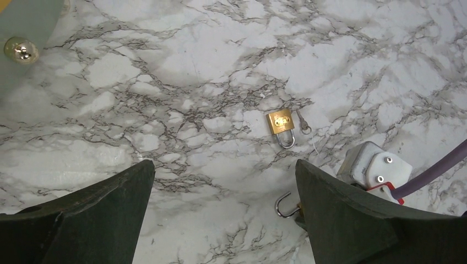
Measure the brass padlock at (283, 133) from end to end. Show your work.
Physical size: about 5.7 cm
Edges: (277, 111), (288, 148)
Apparent size = sqrt((288 - 277)^2 + (148 - 111)^2) = 39 px
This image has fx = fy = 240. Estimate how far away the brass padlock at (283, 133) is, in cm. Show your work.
Depth = focal length * physical size / apparent size = 240 * 5.7 / 39 = 35.1 cm
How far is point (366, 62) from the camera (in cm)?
43.9
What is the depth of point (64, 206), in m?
0.076
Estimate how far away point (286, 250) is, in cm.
33.5
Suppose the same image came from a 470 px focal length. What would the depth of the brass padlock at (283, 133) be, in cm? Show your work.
Depth = focal length * physical size / apparent size = 470 * 5.7 / 39 = 68.7 cm
